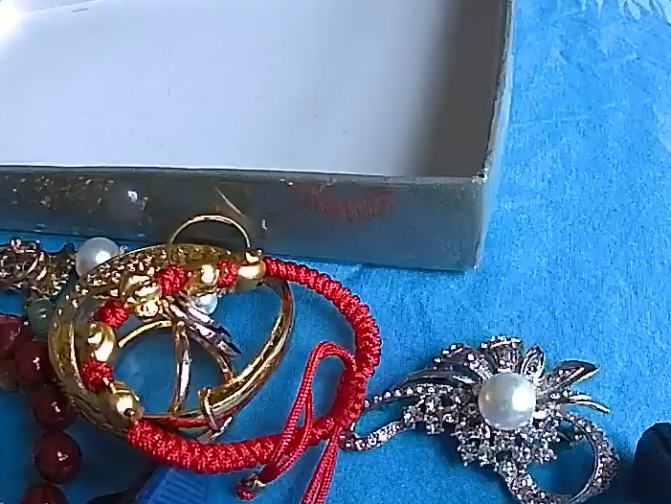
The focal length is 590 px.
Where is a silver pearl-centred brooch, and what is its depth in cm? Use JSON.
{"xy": [503, 416], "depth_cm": 11.5}
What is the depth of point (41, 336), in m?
0.120
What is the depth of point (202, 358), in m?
0.130
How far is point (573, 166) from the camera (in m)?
0.173
